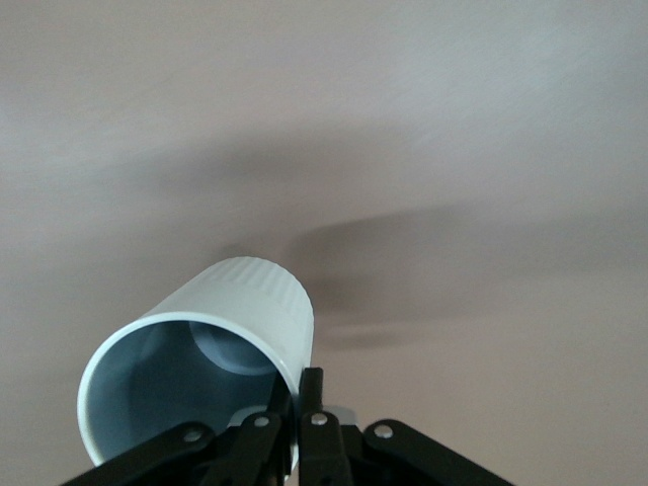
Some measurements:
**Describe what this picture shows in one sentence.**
A white, hollow, cup-like cylinder with a ridged end is held by black gripper fingers against a plain greyish-beige surface with soft shadows.

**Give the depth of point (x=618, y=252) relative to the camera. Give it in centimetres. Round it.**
about 26 cm

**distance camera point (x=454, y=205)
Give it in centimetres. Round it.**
about 26 cm

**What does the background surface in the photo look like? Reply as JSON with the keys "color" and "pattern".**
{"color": "greyish beige", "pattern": "plain"}

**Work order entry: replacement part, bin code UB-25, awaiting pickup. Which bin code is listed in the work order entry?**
UB-25

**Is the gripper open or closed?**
Closed on the object's wall

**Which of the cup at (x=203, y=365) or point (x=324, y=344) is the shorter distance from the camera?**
the cup at (x=203, y=365)

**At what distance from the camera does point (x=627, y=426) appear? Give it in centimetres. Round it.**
about 29 cm

